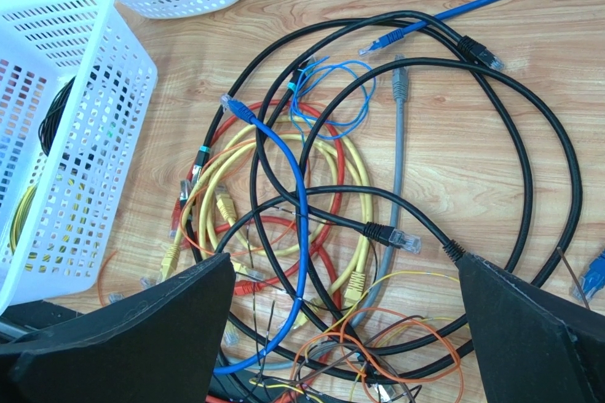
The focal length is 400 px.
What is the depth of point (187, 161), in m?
0.430
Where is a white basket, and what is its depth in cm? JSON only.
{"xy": [33, 42], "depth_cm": 50.0}
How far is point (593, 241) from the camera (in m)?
0.272
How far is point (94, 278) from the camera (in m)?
0.424
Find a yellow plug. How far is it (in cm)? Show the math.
Position in the image: (355, 287)
Endpoints: (348, 307), (360, 273)
Span in the image = √((360 - 348)² + (307 - 273)²) = 36 px
Physical span ≈ 2.9 cm
Distance from the camera = focal length × physical span / span in the image = 400 × 2.9 / 36 = 32.2 cm
